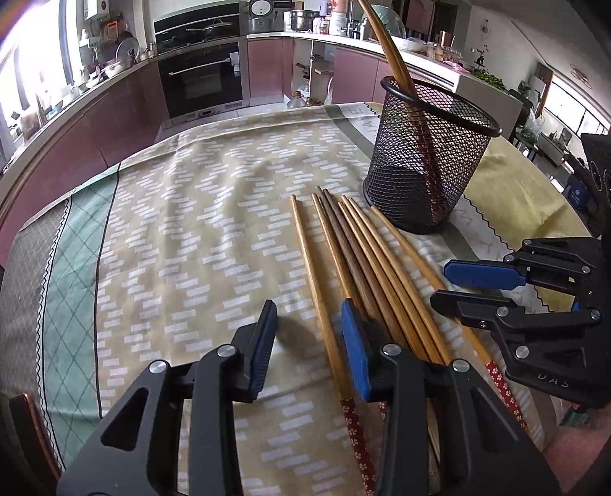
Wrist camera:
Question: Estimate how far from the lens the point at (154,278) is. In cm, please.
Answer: roughly 13.6 cm

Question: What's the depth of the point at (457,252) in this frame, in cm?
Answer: roughly 16.0 cm

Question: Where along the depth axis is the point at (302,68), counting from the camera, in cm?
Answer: roughly 151.8 cm

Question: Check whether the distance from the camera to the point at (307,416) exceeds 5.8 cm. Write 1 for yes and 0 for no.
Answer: 1

